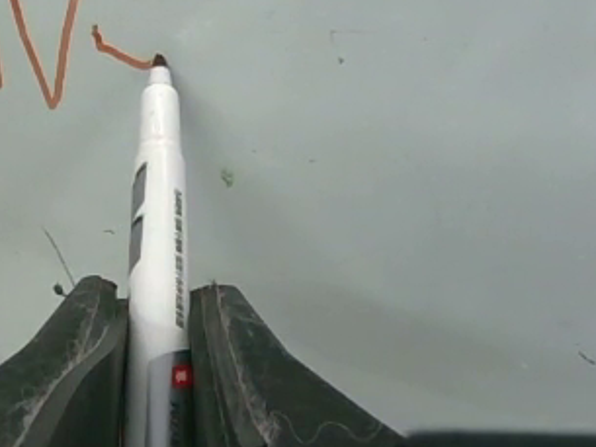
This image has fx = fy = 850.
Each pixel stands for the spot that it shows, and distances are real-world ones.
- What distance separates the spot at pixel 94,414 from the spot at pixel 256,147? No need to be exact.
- approx 11 cm
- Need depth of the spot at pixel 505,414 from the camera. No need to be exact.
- I'd say 23 cm.
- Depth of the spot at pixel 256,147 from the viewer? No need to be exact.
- About 20 cm from the camera.
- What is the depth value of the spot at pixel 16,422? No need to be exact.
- Looks like 8 cm.
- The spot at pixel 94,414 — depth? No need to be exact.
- Depth: 9 cm.
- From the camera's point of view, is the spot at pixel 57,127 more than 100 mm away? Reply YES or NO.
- YES
